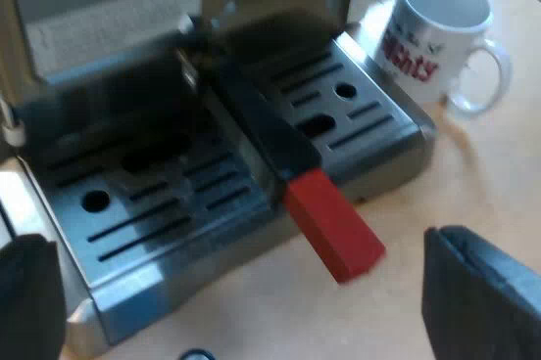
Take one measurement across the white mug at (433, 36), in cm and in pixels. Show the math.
Physical size ≈ 10.7 cm
Endpoints: (390, 20), (511, 66)
Apparent size = √((511 − 390)² + (66 − 20)²) = 129 px
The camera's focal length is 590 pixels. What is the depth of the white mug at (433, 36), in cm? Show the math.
Distance = focal length × physical size ÷ apparent size = 590 × 10.7 ÷ 129 = 48.9 cm
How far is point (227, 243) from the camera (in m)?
0.395
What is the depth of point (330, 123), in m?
0.465
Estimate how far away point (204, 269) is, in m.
0.395
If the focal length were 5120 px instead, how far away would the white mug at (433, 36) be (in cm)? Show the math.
Distance = focal length × physical size ÷ apparent size = 5120 × 10.7 ÷ 129 = 424.7 cm
